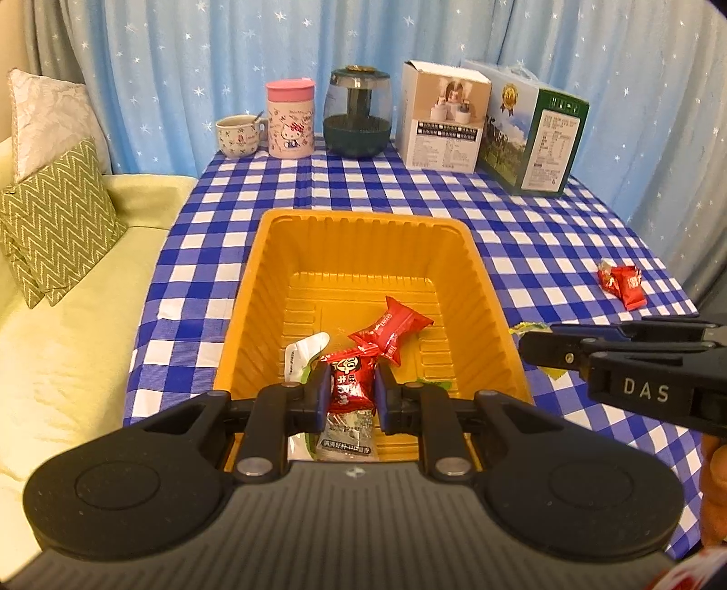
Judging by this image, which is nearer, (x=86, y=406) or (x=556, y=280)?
(x=556, y=280)

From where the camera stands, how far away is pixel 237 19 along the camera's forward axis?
0.64 m

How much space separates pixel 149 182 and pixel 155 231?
163 millimetres

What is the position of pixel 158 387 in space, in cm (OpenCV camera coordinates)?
(-17.5, 9.1, 25.8)

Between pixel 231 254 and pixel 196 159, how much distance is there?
30.76 inches

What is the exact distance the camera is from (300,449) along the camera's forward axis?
0.21 meters

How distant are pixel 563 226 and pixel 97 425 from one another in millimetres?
985

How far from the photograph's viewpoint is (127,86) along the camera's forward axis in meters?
0.77

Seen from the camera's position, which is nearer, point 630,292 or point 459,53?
point 630,292

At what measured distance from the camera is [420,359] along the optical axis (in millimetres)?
302

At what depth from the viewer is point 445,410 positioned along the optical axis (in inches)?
3.31

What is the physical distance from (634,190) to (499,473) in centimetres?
123.8

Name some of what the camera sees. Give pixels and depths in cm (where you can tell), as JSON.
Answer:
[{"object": "red candy packet", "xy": [350, 386], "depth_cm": 13.6}, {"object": "red snack packet", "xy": [393, 325], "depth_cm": 29.2}, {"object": "green-and-white wrapper", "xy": [302, 352], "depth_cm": 27.0}, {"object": "green box", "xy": [532, 136], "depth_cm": 46.0}, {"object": "orange tray", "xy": [255, 282], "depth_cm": 27.0}, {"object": "dark glass jar", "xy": [357, 118]}]

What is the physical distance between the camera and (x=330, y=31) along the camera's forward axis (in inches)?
25.86

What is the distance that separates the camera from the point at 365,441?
224mm

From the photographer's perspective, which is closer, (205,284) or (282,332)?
(282,332)

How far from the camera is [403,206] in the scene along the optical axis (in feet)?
1.58

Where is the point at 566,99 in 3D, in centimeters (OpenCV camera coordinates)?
(34.8, -30.8, 41.1)
